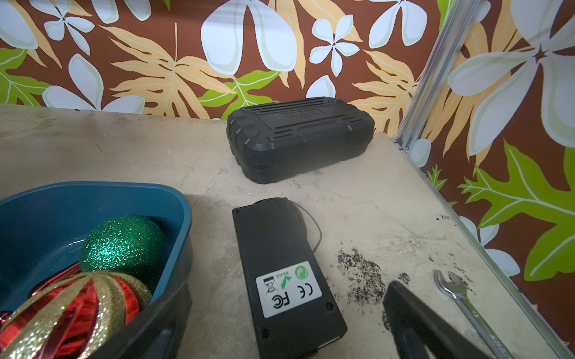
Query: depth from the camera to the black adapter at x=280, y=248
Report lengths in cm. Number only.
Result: 19.8
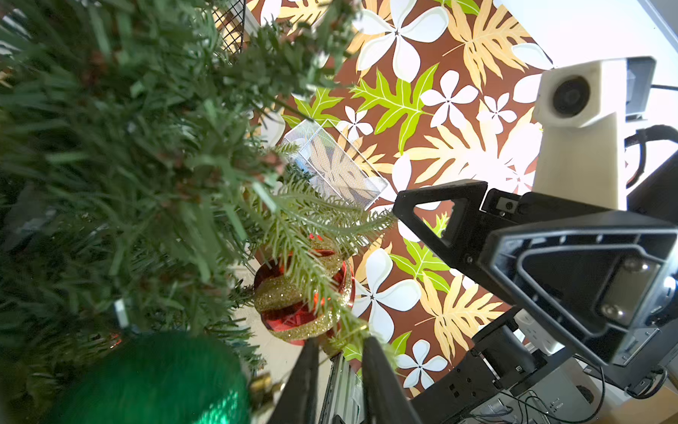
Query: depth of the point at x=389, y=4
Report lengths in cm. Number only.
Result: 70.9
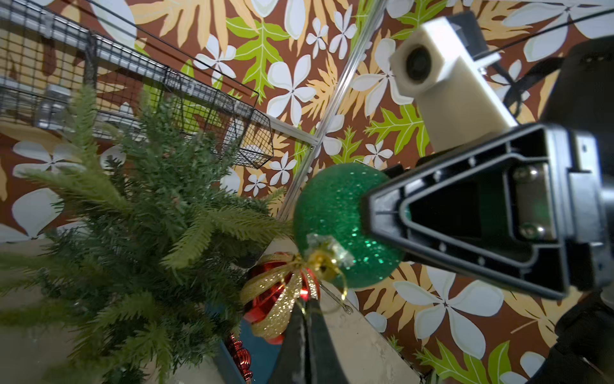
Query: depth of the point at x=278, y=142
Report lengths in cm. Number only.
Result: 78.9
